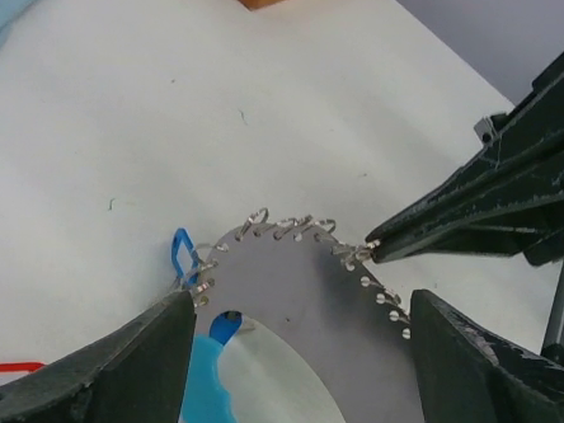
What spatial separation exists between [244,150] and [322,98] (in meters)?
0.117

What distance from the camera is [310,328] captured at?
0.218 m

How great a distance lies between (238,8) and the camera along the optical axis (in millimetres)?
475

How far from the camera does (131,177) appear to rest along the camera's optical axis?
1.039ft

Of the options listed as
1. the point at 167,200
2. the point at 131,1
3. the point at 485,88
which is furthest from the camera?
the point at 485,88

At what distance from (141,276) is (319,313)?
0.380ft

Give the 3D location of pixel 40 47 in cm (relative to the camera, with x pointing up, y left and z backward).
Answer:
(11.0, 16.2, -34.4)

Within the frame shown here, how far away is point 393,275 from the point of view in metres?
0.367

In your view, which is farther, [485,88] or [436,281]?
[485,88]

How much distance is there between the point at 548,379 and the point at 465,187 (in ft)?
0.404

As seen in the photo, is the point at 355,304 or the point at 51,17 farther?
the point at 51,17

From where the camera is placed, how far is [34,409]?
0.221 feet

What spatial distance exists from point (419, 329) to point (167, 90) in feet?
0.975

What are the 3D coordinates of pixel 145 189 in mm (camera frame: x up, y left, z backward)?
(13, 85, -316)

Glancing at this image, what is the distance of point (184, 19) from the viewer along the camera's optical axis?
1.409 ft

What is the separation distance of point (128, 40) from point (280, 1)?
7.50 inches

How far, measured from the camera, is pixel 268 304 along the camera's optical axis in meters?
0.226

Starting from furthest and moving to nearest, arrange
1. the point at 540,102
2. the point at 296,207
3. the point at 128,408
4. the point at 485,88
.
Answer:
the point at 485,88 → the point at 296,207 → the point at 540,102 → the point at 128,408

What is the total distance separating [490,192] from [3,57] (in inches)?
12.04

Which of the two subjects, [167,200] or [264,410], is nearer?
[264,410]

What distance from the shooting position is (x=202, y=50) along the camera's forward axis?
1.371ft

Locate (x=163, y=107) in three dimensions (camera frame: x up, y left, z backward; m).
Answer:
(0.074, 0.084, -0.362)

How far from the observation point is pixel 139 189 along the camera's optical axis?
0.314 m
